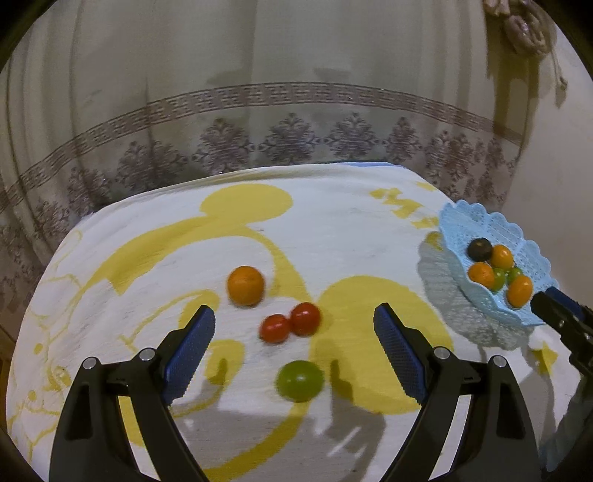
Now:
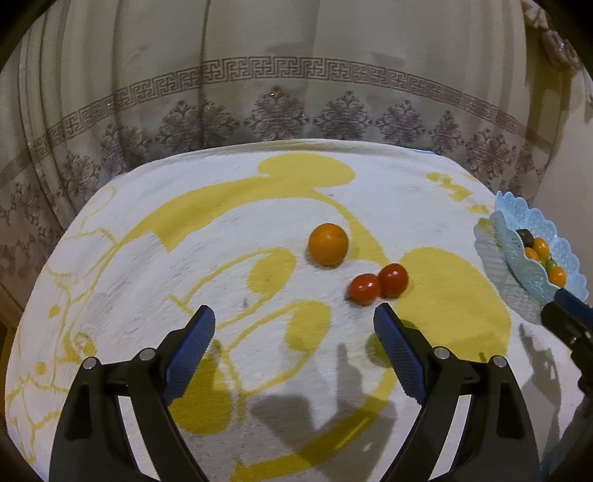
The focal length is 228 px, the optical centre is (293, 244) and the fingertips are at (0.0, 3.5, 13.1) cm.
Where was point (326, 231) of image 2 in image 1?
[239, 275]
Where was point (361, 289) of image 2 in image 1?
[270, 329]
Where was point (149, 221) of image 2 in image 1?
[106, 266]
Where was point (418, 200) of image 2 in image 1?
[355, 224]
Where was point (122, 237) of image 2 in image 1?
[86, 282]
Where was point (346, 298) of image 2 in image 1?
[260, 337]
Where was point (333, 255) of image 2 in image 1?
[249, 296]
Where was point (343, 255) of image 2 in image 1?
[261, 294]
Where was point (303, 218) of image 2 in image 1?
[231, 258]
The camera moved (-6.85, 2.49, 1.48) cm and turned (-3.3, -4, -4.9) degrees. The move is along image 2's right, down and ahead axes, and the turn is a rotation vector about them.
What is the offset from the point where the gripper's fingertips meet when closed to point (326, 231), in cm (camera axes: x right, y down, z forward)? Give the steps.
Same point in image 1: (239, 275)
Lens distortion: small
Corrected for the turn = (239, 275) rotated by (3.3, 4, 4.9) degrees = (254, 257)
Shift in x = 254 - 326 = -72 px
Pixels from centre = 254 - 293 = -39 px
Depth = (focal length · move right - pixels from centre · move ahead) / shift = (228 · (-6.85) - (-39) · 1.48) / (-72) = (-1561.8 - (-57.72)) / (-72) = -1504.08 / (-72) = 20.9 cm
Right of the camera = (x - centre x) · depth / focal length = (326 - 293) · 20.9 / 228 = 3.0 cm
Down from the camera = (y - centre y) · depth / focal length = (231 - 244) · 20.9 / 228 = -1.2 cm
Offset = (right, down, depth) - fingertips = (3.0, -1.2, 20.9) - (0.0, 3.5, 13.1) = (3.0, -4.7, 7.8) cm
If I closed now, would that point be between the fingertips? no
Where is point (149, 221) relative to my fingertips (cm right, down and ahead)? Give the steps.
Same point in image 1: (106, 266)
Lens distortion: too large to triangulate
Depth by eye ≈ 24.2 cm
Right of the camera ≈ -17.9 cm
Down from the camera ≈ -2.9 cm
Offset = (right, down, depth) - fingertips = (-17.9, -2.9, 24.2) - (0.0, 3.5, 13.1) = (-17.9, -6.4, 11.1) cm
If I closed now, would that point be between the fingertips? no
